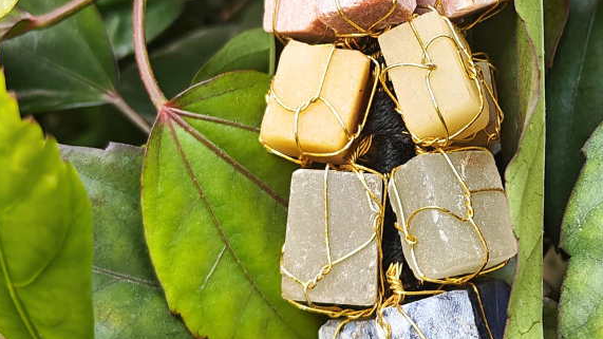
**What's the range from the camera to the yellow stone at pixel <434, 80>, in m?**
0.185

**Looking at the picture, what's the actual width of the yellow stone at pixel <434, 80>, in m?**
0.012

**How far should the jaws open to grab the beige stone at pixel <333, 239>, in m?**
0.013

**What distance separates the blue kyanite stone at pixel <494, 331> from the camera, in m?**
0.190

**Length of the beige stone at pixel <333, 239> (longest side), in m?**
0.020

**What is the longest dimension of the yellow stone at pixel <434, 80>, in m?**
0.018

